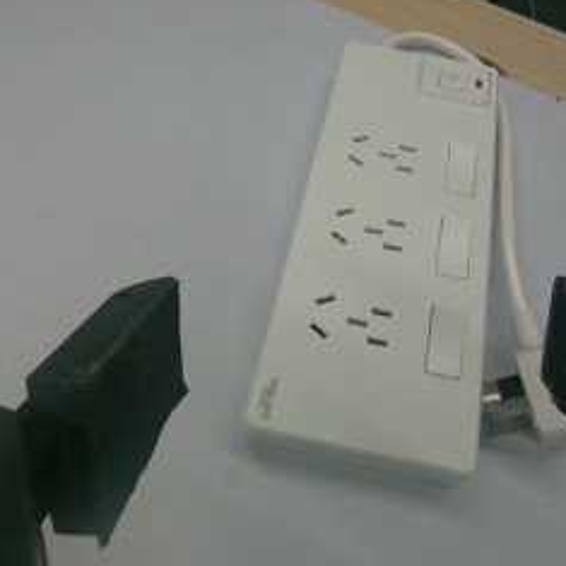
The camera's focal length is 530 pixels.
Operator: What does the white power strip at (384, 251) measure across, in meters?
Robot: Roughly 0.083 meters.
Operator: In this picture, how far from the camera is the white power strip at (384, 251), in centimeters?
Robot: That's 22.4 centimeters.
